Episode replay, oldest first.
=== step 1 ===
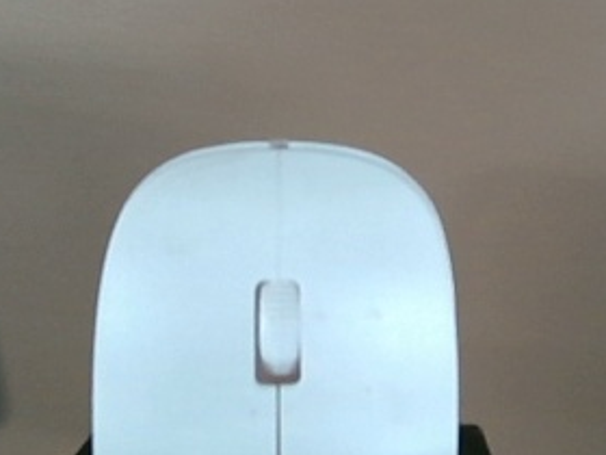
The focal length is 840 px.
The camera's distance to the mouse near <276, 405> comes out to 129 mm.
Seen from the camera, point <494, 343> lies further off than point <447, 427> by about 140 mm.
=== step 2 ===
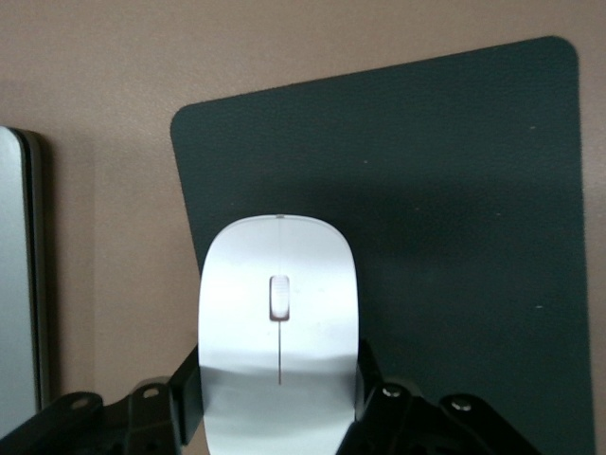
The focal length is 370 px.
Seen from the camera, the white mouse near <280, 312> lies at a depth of 127 mm.
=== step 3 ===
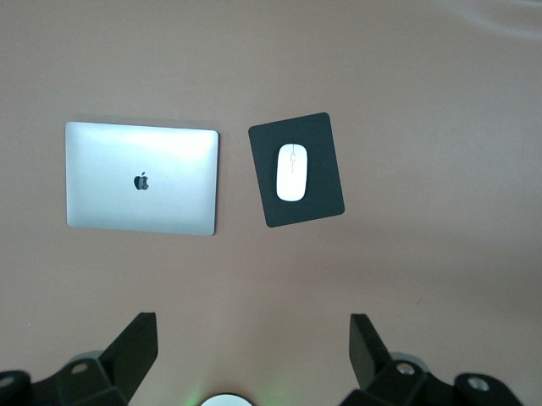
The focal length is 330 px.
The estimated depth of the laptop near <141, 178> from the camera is 657 mm.
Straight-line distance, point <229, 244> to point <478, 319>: 562 mm.
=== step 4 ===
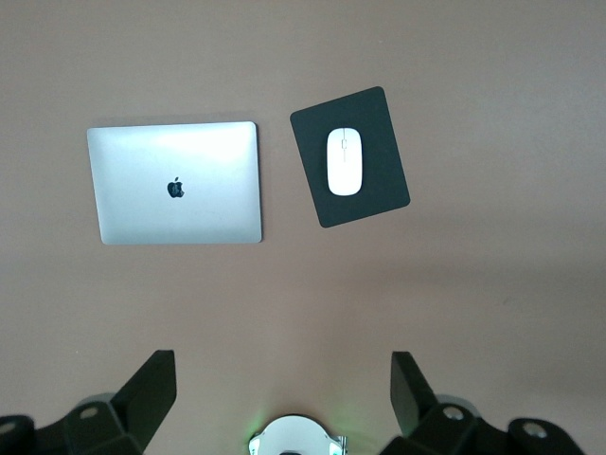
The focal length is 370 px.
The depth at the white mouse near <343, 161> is 615 mm.
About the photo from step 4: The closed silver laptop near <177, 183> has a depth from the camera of 651 mm.
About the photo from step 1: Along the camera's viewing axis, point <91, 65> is 282 mm out.
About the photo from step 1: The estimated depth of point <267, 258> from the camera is 129 mm.
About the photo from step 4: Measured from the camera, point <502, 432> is 105 mm away.
